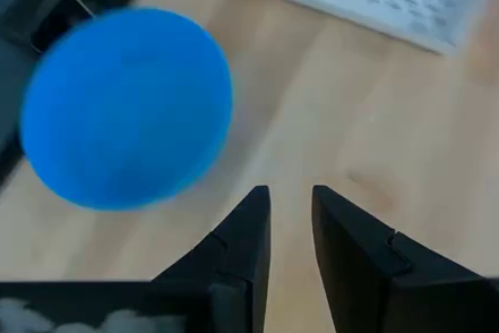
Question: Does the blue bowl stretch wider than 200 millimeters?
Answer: No.

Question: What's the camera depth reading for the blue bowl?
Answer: 246 millimeters.

